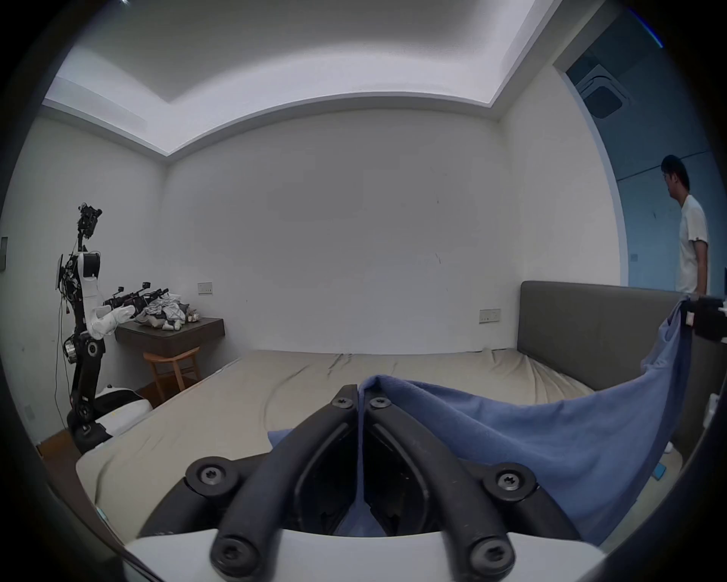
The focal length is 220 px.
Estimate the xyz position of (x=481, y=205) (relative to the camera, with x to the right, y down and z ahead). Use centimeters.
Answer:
(81.8, -60.4, 128.0)

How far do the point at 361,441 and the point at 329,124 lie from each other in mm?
1826

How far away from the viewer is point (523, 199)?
1185 millimetres

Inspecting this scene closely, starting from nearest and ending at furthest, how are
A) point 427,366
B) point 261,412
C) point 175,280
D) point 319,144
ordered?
point 261,412 < point 427,366 < point 319,144 < point 175,280

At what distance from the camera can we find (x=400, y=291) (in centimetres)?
136.6

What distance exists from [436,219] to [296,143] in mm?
1175

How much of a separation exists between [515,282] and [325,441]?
166.2 centimetres

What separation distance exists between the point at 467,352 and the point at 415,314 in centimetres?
46.3

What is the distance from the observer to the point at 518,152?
110.4cm

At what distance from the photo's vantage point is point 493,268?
4.297 ft

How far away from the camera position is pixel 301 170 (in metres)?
1.340

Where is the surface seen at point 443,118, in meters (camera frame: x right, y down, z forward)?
(0.614, -1.339, 1.240)

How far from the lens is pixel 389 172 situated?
130.8cm

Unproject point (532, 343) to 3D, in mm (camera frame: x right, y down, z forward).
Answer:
(1103, 339, 1107)

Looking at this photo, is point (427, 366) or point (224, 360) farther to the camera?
point (224, 360)

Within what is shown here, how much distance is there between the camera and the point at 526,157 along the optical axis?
3.392 feet

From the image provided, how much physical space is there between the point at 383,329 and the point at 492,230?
3.349 ft

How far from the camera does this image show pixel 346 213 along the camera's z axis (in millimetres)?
1348

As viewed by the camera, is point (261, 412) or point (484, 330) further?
point (484, 330)

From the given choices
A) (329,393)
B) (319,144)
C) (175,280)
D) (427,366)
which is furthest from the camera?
(175,280)

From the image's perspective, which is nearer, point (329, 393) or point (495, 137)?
point (329, 393)

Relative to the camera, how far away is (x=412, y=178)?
4.268 feet

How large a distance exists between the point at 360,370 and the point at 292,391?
1.331 feet
